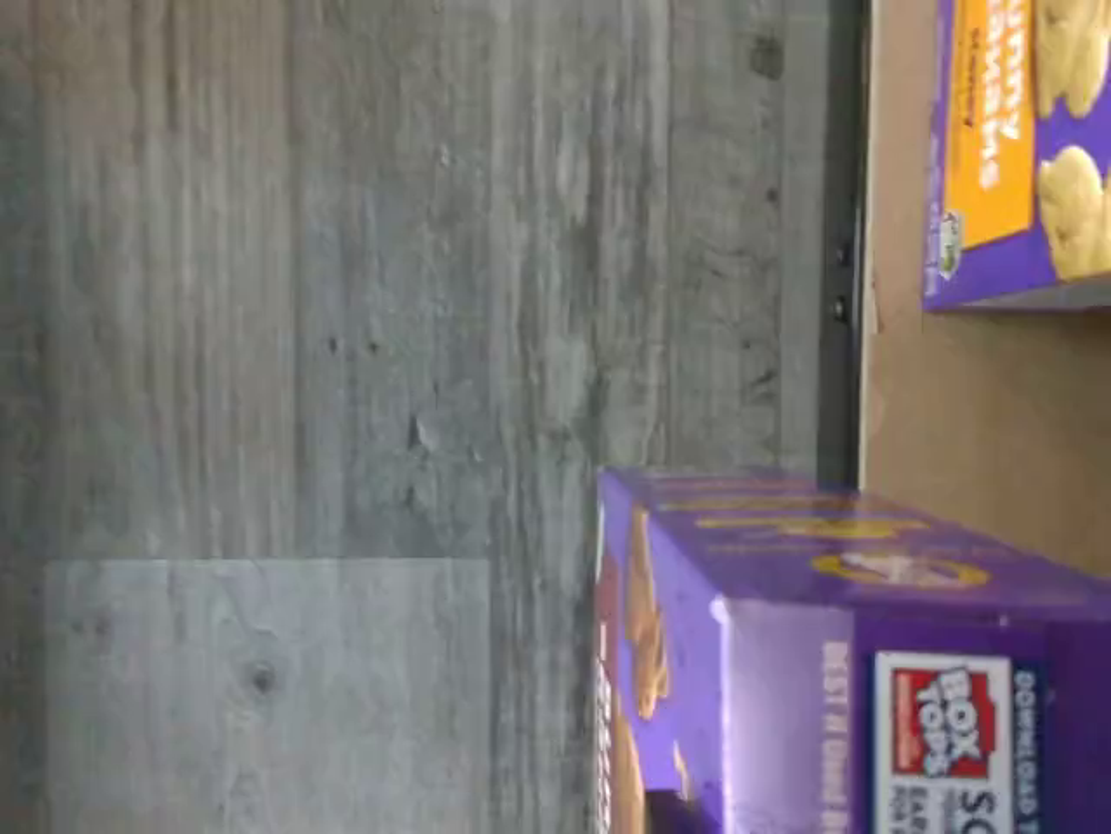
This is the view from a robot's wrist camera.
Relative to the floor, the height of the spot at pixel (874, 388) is 2.6 in.
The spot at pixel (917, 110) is 2.7 in above the floor.
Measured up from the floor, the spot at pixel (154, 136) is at 0.0 in.
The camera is 17.4 in above the floor.
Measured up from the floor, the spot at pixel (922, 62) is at 2.8 in.
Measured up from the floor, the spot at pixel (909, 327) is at 2.7 in.
